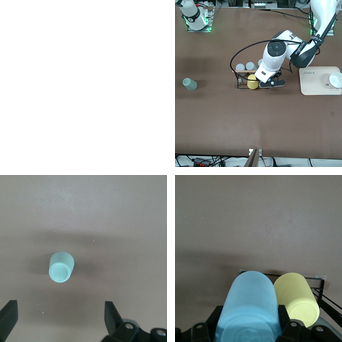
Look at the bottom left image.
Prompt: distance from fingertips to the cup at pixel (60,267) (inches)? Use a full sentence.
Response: The separation between the fingertips and the cup at pixel (60,267) measures 8.6 inches.

